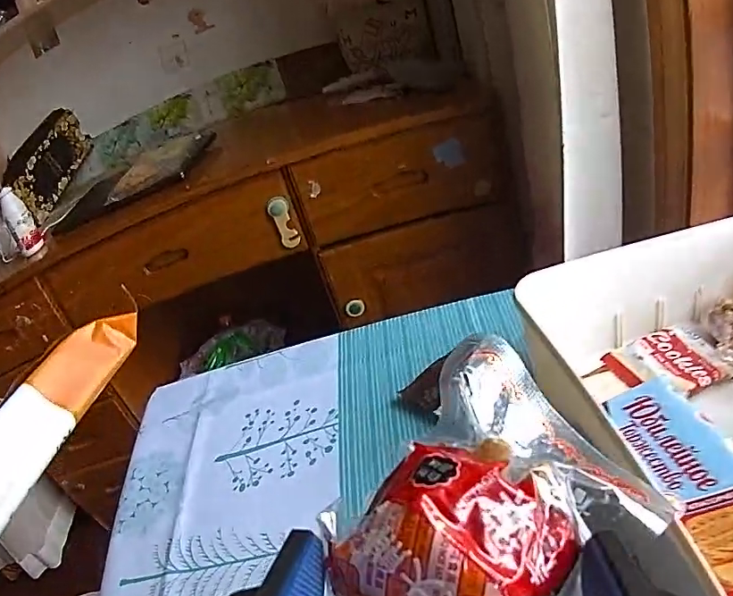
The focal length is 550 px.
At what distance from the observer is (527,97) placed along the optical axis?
664 mm

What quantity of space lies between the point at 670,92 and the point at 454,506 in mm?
650

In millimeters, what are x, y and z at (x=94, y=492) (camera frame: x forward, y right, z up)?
(1205, -712, -452)

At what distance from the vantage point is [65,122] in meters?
1.18

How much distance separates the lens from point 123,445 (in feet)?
3.71

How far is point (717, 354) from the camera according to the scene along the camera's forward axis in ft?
1.10

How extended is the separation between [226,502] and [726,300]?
0.42 metres

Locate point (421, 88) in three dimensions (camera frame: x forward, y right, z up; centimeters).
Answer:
(94.0, 8.8, 38.2)

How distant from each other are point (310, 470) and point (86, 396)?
10.77 inches

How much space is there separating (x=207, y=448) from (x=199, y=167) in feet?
2.10

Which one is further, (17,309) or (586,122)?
(17,309)

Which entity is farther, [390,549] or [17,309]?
[17,309]

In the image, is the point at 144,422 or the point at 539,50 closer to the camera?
the point at 144,422

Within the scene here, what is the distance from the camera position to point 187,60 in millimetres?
1223

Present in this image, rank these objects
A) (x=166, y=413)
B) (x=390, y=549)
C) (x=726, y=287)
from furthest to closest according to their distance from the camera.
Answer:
(x=166, y=413) > (x=726, y=287) > (x=390, y=549)

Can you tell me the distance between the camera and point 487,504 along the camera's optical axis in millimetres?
105

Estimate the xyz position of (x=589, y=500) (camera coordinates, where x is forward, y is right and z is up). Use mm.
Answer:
(124, 57, -51)

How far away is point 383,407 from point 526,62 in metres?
0.48

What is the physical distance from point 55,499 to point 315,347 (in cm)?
118.5

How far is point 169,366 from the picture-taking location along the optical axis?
1293 millimetres

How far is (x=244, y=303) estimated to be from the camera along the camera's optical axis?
55.34 inches

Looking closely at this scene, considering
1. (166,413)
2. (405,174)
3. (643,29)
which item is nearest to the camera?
(166,413)

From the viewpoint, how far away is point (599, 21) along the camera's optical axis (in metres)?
0.55
